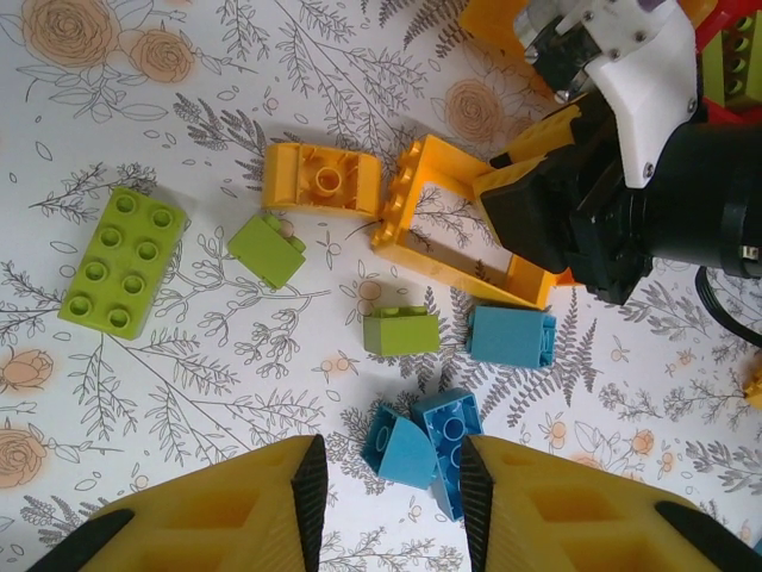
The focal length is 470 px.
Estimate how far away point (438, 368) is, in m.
0.274
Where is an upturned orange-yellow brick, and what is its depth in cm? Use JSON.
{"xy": [323, 178], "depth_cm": 23.7}
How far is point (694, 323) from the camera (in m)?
0.340
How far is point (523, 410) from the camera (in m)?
0.291
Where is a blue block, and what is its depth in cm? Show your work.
Position in the image: (511, 335)
Opposite edges: (469, 332), (553, 341)
Size in the image = sqrt((553 - 469)^2 + (341 - 332)^2) = 84 px
Physical size ≈ 4.8 cm
Depth = focal length * physical size / size in the image = 470 * 4.8 / 84 = 26.9 cm
